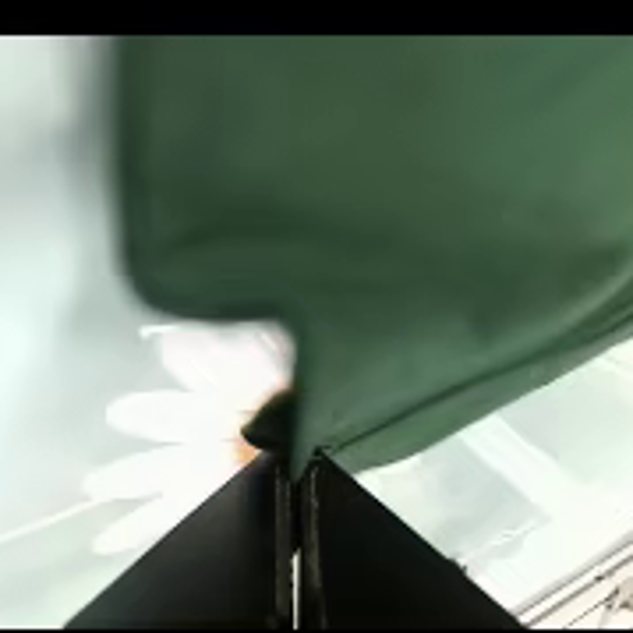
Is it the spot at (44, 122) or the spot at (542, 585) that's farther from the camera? spot at (542, 585)
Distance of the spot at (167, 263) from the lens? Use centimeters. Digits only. 17.9
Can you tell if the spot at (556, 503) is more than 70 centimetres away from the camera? no
